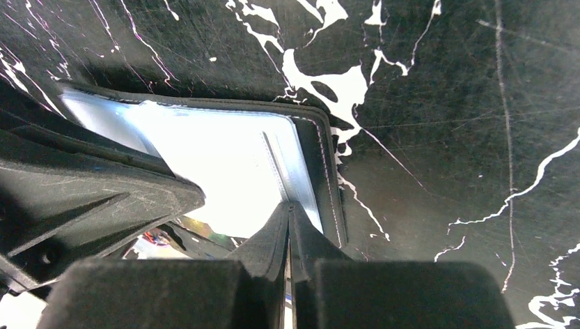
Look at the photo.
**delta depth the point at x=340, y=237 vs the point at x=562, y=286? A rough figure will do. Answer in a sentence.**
Relative to the point at x=562, y=286, the point at x=340, y=237 is further back by 2 inches.

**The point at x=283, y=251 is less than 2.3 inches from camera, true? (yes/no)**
No

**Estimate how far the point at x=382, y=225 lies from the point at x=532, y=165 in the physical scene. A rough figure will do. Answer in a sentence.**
Measured point to point, the point at x=532, y=165 and the point at x=382, y=225 are 3 inches apart.

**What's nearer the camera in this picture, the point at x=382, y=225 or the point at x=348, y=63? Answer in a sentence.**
Between the point at x=382, y=225 and the point at x=348, y=63, the one closer to the camera is the point at x=348, y=63.

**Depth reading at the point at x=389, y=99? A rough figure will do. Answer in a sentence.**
The distance between the lens and the point at x=389, y=99 is 3 inches.

